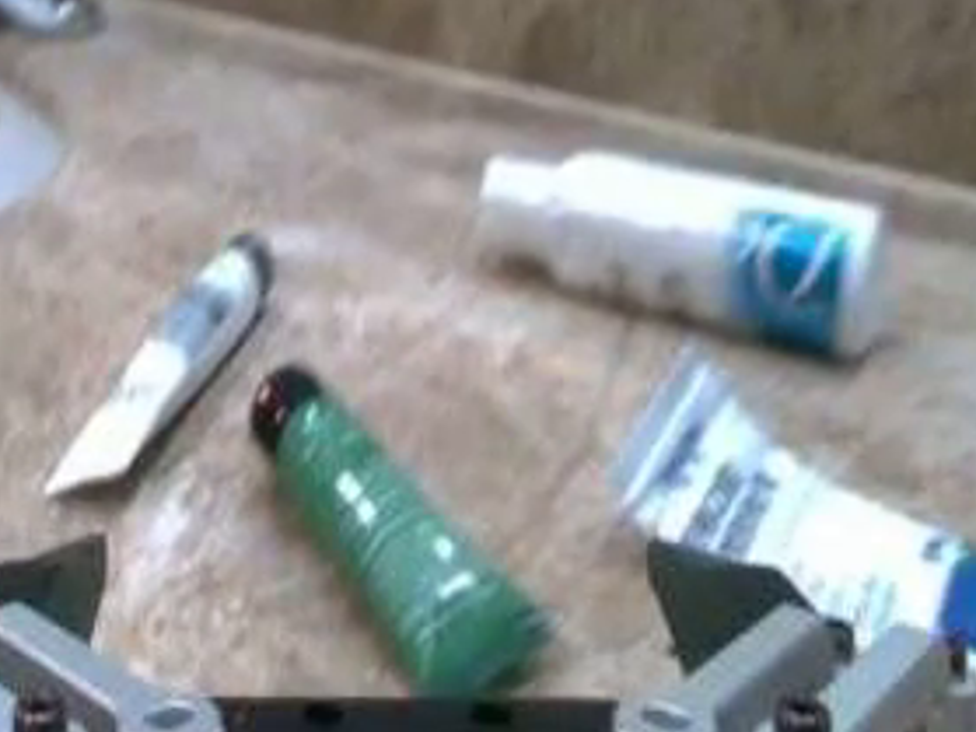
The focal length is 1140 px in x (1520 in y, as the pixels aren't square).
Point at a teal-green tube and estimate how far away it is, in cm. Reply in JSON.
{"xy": [463, 632], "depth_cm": 26.6}
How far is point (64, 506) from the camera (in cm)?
33.5
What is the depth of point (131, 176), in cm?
54.6
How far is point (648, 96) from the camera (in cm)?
55.8
